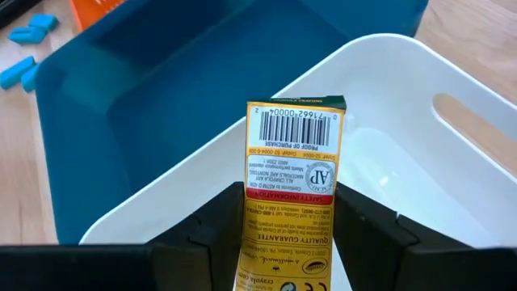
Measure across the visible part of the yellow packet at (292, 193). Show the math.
True size ≈ 3.2 cm
Endpoints: (244, 190), (334, 196)
Size in the image = √((334 - 244)² + (196 - 190)²) = 90 px
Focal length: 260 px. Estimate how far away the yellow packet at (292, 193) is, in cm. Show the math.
Distance from the camera = focal length · true size / size in the image = 260 · 3.2 / 90 = 9.2 cm
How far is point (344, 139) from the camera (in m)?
0.192
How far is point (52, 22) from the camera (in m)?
0.379
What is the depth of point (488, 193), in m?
0.136
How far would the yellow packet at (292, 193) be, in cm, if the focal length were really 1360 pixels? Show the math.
Distance from the camera = focal length · true size / size in the image = 1360 · 3.2 / 90 = 48.4 cm
